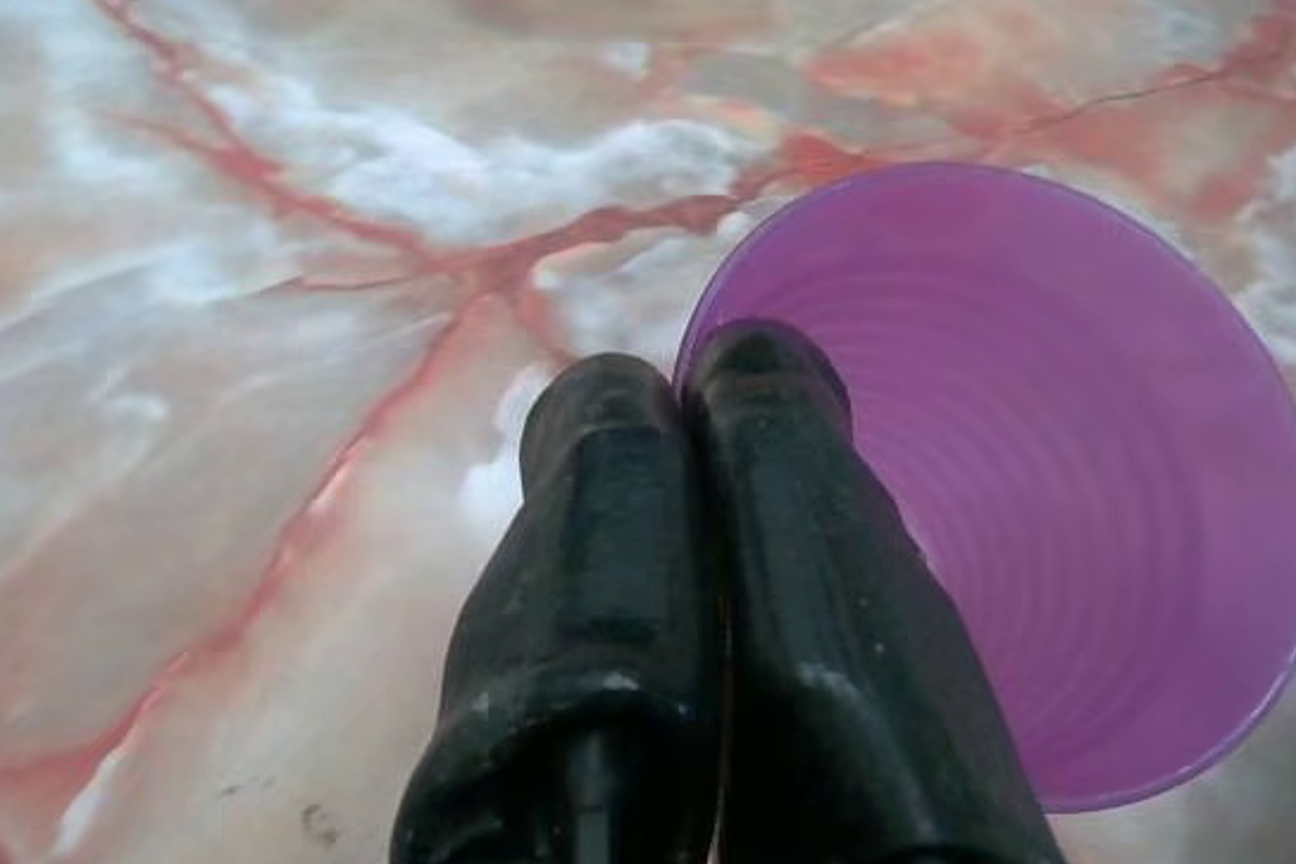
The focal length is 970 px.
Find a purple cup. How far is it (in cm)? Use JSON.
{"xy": [1070, 489], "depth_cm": 13.4}
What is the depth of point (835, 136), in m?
0.297
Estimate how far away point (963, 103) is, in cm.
31.8
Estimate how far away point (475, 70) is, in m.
0.296
